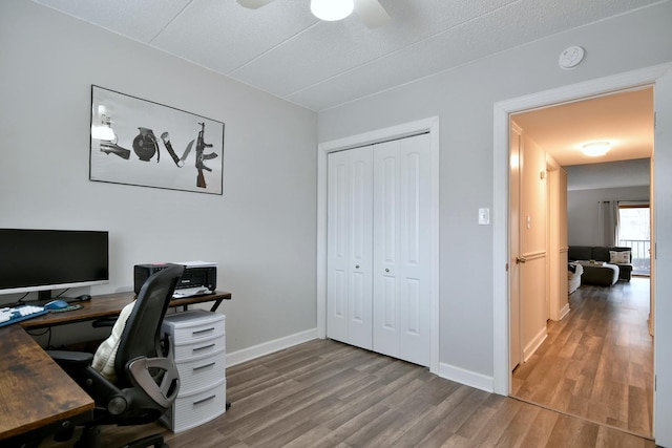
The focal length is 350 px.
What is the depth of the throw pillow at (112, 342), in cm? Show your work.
Edges: (132, 301), (111, 381)
True span ≈ 36.9 cm
Span in pixels = √((132 - 111)² + (381 - 301)²) = 83 px
Distance = focal length × true span / span in pixels = 350 × 36.9 / 83 = 155.6 cm
